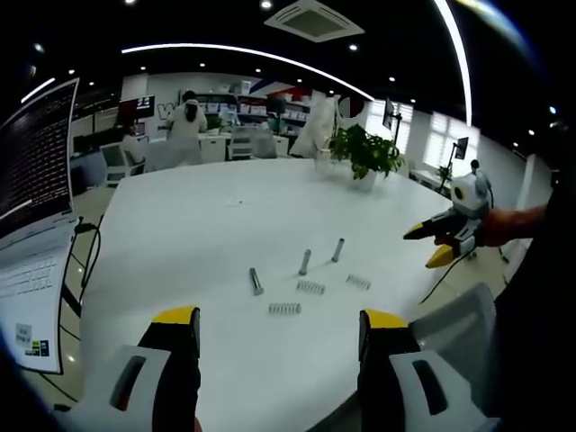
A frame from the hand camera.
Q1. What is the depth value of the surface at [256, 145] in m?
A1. 2.655 metres

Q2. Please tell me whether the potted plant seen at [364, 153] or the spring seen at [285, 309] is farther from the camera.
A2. the potted plant

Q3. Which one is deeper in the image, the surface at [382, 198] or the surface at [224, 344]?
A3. the surface at [382, 198]

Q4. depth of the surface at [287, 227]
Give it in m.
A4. 0.525 metres

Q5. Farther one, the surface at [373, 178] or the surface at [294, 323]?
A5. the surface at [373, 178]

